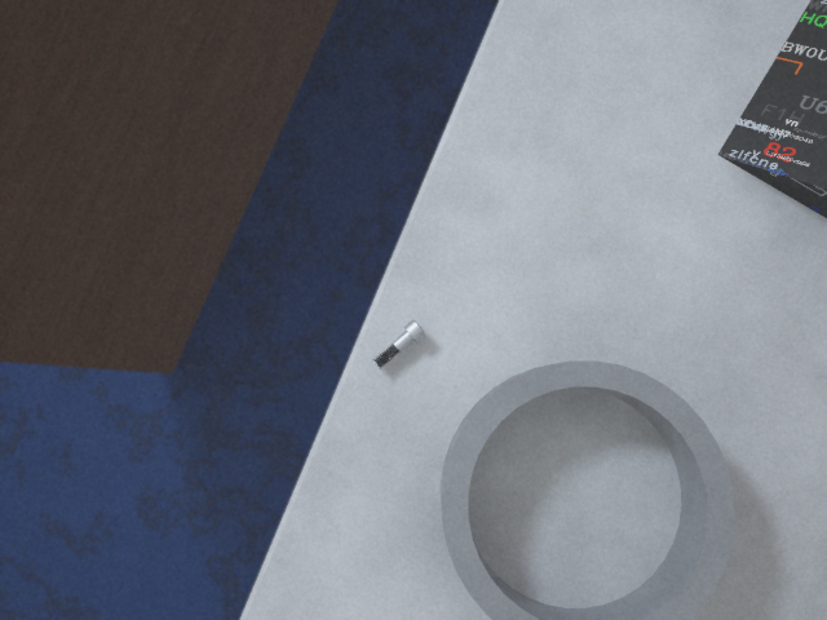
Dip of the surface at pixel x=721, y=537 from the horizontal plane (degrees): 0
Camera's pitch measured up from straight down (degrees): 7
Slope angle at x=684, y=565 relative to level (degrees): 90
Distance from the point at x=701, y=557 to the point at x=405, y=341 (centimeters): 12
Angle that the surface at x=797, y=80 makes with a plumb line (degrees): 63
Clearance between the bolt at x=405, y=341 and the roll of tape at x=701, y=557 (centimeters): 3
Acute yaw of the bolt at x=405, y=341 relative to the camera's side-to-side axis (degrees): 41
